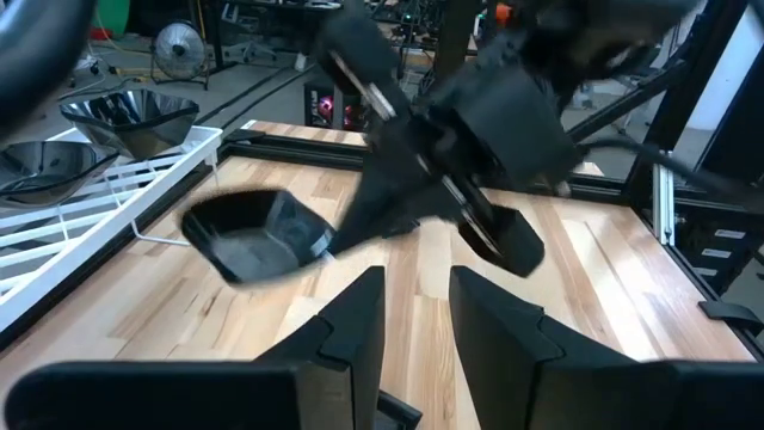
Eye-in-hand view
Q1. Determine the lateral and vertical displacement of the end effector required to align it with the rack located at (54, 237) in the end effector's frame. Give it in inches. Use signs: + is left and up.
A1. [9.3, -1.8]

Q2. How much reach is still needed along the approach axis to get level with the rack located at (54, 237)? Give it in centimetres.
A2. 14.3

